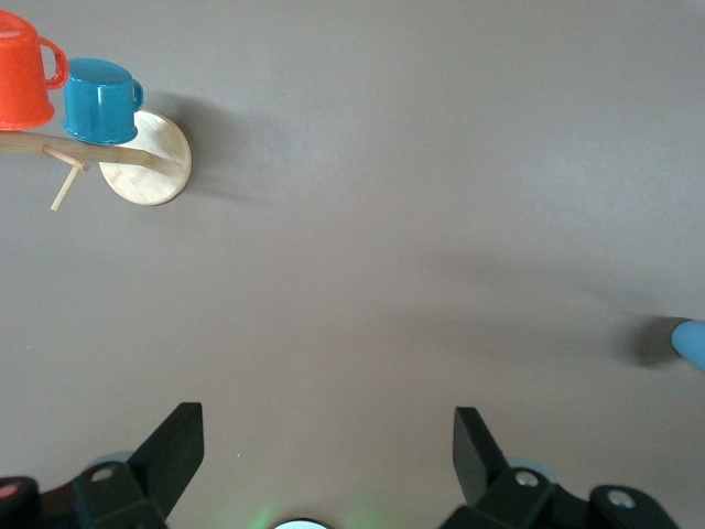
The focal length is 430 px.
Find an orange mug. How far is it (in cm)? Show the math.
Pixel: (25, 107)
Edge pixels: (34, 29), (34, 127)
Size in pixels = 127 - 29 = 98 px
True size ≈ 7.4 cm
Distance = focal length · true size / size in pixels = 430 · 7.4 / 98 = 32.5 cm
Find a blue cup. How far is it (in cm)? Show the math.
Pixel: (104, 98)
Edge pixels: (102, 144), (104, 61)
Size in pixels = √((104 - 102)² + (144 - 61)²) = 83 px
True size ≈ 8.8 cm
Distance = focal length · true size / size in pixels = 430 · 8.8 / 83 = 45.6 cm
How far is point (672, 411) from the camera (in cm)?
65.7
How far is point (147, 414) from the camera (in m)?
0.688
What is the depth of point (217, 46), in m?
0.578
